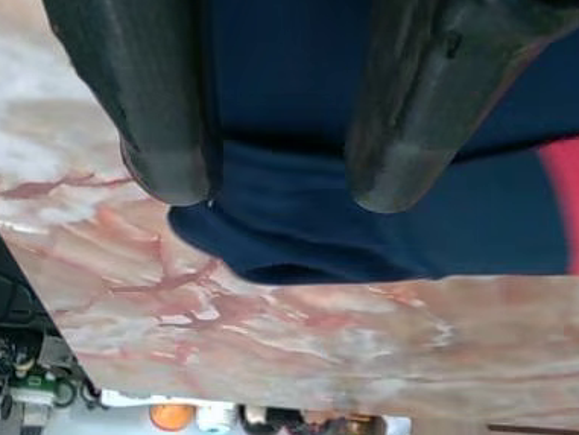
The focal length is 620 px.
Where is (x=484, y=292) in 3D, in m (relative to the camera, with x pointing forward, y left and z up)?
(0.425, -0.133, -0.051)

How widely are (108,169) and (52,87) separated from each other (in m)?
0.059

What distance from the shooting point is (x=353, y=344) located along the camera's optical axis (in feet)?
1.758

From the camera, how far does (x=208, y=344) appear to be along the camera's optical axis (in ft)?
1.808

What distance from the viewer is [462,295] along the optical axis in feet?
1.421

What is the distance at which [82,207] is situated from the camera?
33.0 cm

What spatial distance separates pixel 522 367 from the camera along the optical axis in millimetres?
576

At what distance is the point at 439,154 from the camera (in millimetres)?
79

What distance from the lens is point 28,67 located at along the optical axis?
239 mm

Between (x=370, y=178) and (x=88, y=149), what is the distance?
219 millimetres

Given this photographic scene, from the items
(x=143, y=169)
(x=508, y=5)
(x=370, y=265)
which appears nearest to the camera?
(x=508, y=5)

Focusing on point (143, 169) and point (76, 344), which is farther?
point (76, 344)

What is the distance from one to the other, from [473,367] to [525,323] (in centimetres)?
11.9

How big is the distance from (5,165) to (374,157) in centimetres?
25.7

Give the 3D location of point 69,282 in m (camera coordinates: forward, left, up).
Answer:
(0.430, 0.155, -0.045)

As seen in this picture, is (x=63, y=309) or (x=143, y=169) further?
(x=63, y=309)

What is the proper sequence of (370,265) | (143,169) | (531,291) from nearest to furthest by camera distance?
(143,169) → (370,265) → (531,291)

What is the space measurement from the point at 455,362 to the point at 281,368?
164 millimetres

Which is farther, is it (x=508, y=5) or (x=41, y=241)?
(x=41, y=241)

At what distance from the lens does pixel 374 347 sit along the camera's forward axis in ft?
1.782

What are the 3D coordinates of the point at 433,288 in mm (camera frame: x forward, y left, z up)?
(423, -98, -47)

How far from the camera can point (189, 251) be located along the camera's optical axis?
1.239 feet

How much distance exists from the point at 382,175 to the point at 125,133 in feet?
0.118
